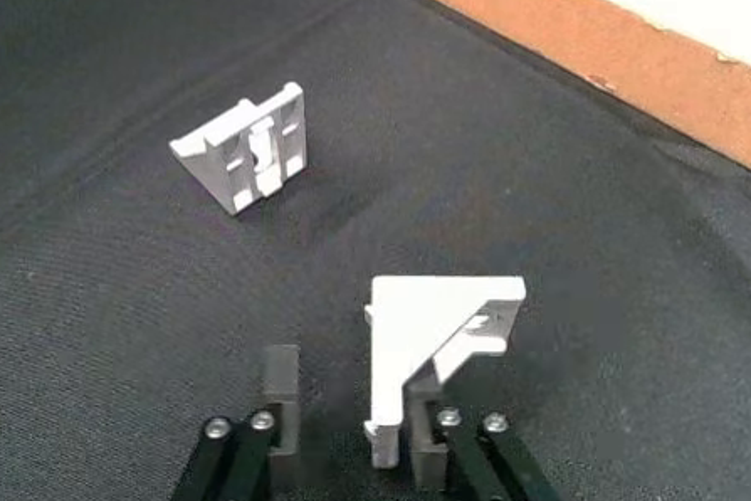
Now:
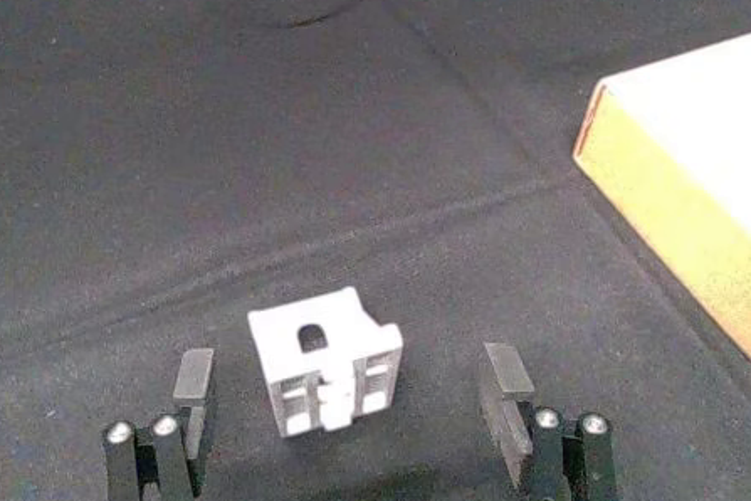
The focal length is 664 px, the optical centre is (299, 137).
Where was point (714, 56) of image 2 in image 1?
out of view
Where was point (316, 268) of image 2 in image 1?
[210, 100]
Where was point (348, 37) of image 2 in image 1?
out of view
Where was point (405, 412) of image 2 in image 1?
[320, 167]
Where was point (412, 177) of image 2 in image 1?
[259, 15]
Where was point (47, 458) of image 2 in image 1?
[45, 307]
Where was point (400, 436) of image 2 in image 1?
[323, 182]
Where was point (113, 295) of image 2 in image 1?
[43, 178]
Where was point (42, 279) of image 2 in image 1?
out of view
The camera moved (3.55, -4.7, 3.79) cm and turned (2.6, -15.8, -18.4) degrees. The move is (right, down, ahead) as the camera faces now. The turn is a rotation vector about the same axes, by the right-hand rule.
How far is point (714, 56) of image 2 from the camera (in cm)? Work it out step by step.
Match in image 1: out of view, so can't triangulate
Depth by eye ≈ 23.9 cm
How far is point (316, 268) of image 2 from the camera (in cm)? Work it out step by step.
Match in image 1: (210, 100)
Lens distortion: small
Corrected for the turn = (210, 100) rotated by (-2.6, 15.8, 18.4) degrees = (403, 133)
Parallax in y = 133 - 268 = -135 px
Pixels from centre = 133 - 137 = -4 px
Depth = (focal length · move down - pixels from centre · move ahead) / parallax = (664 · (-4.7) - (-4) · 3.79) / (-135) = (-3120.8 - (-15.16)) / (-135) = -3105.64 / (-135) = 23.0 cm
